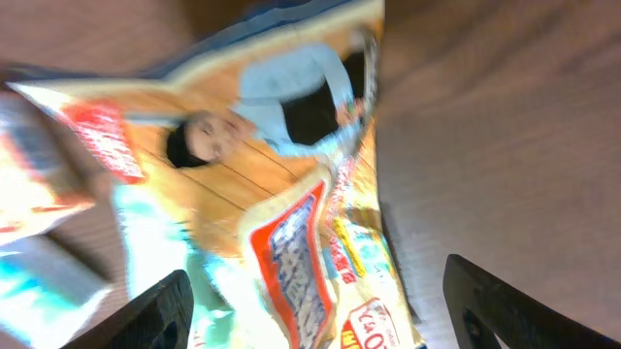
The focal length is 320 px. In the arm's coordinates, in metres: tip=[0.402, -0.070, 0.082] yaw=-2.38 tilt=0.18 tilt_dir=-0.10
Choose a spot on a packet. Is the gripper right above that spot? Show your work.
Packet: at (44, 197)
Spot straight below the gripper: (327, 189)
Gap right in the picture ≈ -0.160 m
Gap up in the picture ≈ -0.003 m
Picture right, in the arm's axes = (cos(yaw), sin(yaw)) = (cos(-2.38), sin(-2.38)) = (-0.724, -0.690)
Picture up, in the arm's axes = (-sin(yaw), cos(yaw)) = (0.690, -0.724)
Move = gap right * picture right + gap up * picture up = -0.160 * (-0.724, -0.690) + (-0.003) * (0.690, -0.724) = (0.114, 0.113) m
Target = tip + move = (0.402, -0.070) + (0.114, 0.113) = (0.516, 0.043) m
Length of the move = sqrt(0.114^2 + 0.113^2) = 0.161 m
Lined up (within 0.02 m)? 0.161 >= 0.02, so no
